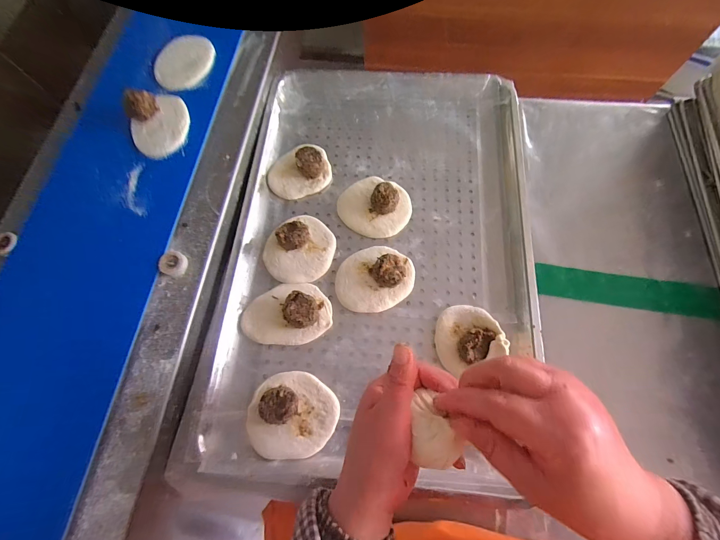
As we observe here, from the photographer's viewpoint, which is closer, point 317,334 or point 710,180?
point 317,334

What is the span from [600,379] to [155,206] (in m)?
0.606

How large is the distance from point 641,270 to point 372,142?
0.414 meters

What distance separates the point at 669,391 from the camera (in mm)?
379

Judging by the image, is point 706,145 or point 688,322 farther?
point 706,145

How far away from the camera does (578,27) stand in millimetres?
871

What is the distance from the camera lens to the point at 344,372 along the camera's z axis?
0.385 meters

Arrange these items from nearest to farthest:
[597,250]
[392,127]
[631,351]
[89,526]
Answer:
[89,526], [631,351], [597,250], [392,127]

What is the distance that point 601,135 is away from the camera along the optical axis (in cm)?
48.9

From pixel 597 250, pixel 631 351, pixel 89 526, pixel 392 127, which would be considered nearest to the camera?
pixel 89 526

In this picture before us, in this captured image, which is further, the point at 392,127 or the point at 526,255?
the point at 392,127

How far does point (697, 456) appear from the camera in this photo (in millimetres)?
351

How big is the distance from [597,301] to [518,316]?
0.117m

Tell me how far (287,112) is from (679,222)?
600mm

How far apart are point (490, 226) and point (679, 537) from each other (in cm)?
33.9

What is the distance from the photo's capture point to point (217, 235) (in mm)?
431

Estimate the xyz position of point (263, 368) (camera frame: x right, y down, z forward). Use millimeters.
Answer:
(-117, 118, 388)

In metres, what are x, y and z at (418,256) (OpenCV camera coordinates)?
(0.080, -0.018, 0.440)

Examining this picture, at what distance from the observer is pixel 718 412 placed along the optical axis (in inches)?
14.63

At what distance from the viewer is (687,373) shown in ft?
1.275

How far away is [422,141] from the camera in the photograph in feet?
1.634

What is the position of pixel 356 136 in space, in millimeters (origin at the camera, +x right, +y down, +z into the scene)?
(-6, -214, 515)

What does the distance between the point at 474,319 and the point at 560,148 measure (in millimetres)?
313
